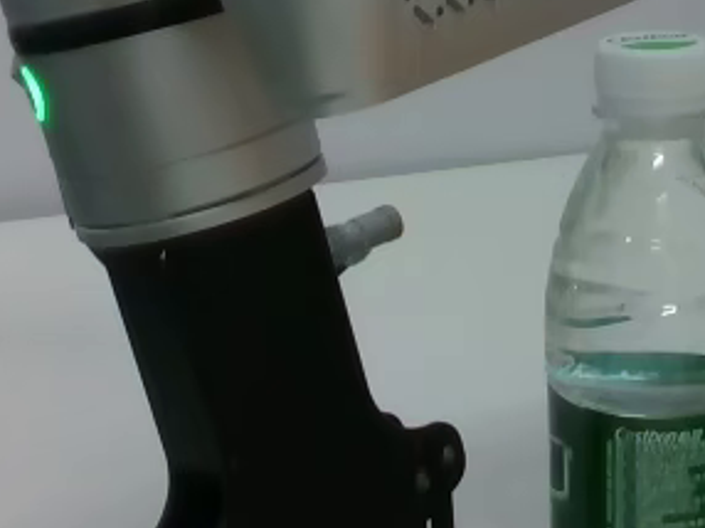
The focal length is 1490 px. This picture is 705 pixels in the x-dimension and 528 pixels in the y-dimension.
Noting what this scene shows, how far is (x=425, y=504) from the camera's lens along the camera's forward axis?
36.7 cm

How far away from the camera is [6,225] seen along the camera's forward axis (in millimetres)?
848

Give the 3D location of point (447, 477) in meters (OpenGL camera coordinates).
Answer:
(0.024, -0.053, -0.375)

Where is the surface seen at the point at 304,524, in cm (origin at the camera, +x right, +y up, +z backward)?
(-1.0, -5.7, -33.2)

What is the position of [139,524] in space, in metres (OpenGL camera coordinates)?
(-0.071, -0.088, -0.525)

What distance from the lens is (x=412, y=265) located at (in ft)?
2.480

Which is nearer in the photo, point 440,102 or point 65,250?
point 65,250

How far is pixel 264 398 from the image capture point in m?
0.323

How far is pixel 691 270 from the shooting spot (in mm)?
386

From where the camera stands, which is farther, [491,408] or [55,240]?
[55,240]

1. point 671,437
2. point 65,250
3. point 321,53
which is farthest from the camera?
point 65,250

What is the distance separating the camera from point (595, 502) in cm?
40.6

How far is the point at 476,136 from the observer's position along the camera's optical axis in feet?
3.001

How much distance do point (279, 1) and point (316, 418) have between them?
100 millimetres

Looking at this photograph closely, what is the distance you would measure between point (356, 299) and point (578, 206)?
0.324 m

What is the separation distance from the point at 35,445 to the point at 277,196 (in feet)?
0.993

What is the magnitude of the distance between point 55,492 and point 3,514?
0.021 metres

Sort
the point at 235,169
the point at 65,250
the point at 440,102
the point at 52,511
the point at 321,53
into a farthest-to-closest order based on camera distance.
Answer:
the point at 440,102 → the point at 65,250 → the point at 52,511 → the point at 235,169 → the point at 321,53

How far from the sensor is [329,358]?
1.087 ft

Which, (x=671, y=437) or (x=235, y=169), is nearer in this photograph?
(x=235, y=169)

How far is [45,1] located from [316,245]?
7.5 centimetres

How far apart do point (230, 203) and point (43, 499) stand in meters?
0.268

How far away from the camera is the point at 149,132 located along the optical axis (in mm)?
305
